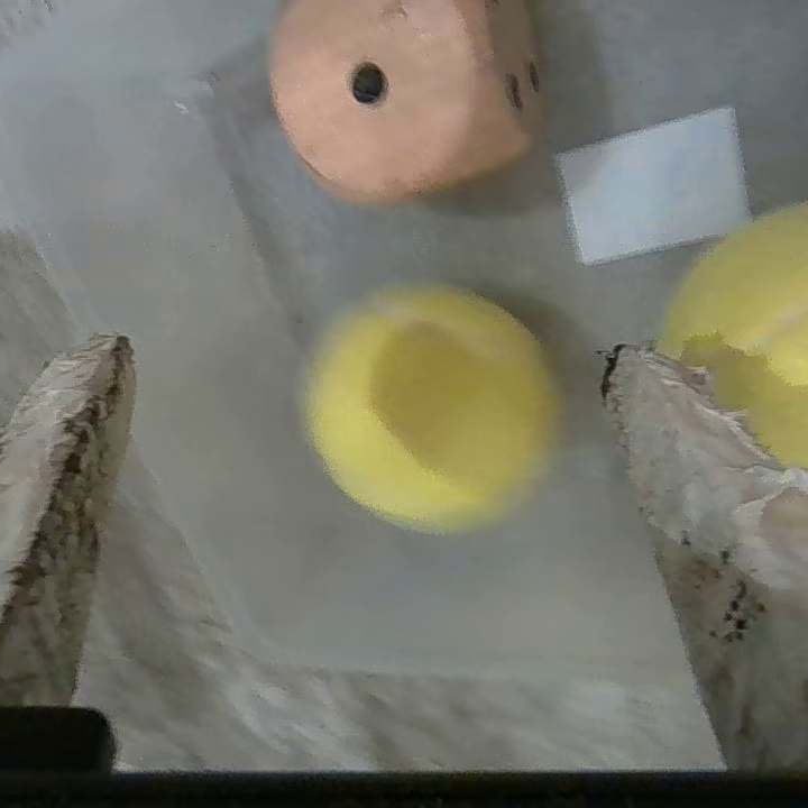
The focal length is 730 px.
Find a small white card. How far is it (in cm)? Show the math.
Pixel: (654, 186)
Edges: (642, 130), (669, 248)
Span in the image = √((669 − 642)² + (248 − 130)²) = 121 px
Actual span ≈ 3.1 cm
Distance = focal length × actual span ÷ span in the image = 730 × 3.1 ÷ 121 = 18.7 cm
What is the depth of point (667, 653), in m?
0.246
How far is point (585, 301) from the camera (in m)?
0.207
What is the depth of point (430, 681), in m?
0.304
